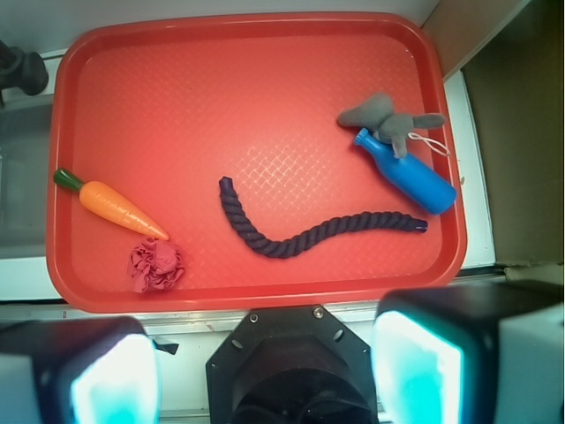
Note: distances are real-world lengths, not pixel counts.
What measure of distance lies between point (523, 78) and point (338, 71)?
0.18 meters

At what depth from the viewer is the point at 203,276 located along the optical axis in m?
0.28

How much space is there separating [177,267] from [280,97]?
0.20m

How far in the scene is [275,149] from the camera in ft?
0.98

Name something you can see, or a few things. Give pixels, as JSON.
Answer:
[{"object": "blue rope", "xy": [304, 240]}]

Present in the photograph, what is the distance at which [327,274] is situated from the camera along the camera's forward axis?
0.949 ft

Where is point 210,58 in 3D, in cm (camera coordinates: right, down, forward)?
(-6.2, -16.9, 30.6)

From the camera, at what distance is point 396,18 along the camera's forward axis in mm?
307

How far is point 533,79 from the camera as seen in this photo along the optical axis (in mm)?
235

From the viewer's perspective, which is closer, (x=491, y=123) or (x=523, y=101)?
(x=523, y=101)

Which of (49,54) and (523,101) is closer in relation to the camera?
(523,101)

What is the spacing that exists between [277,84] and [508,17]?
211mm

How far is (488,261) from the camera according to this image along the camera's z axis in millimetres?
308

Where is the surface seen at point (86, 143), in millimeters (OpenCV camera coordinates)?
(-189, -76, 293)

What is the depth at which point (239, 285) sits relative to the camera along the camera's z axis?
284 millimetres

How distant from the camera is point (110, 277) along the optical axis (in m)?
0.28

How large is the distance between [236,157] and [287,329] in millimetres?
174
